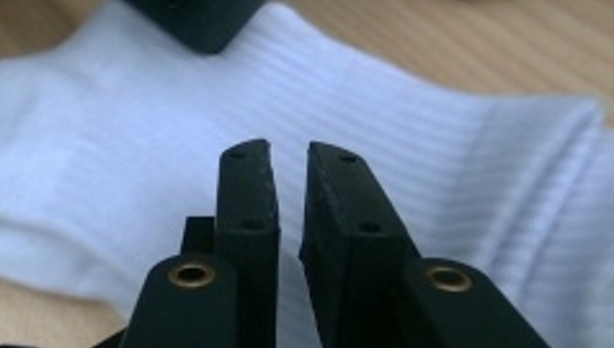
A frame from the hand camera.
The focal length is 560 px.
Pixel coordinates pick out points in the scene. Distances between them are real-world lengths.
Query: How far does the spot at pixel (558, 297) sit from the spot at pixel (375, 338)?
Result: 4.9 cm
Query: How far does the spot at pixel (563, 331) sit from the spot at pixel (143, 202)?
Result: 8.8 cm
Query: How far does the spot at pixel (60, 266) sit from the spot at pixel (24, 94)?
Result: 5.0 cm
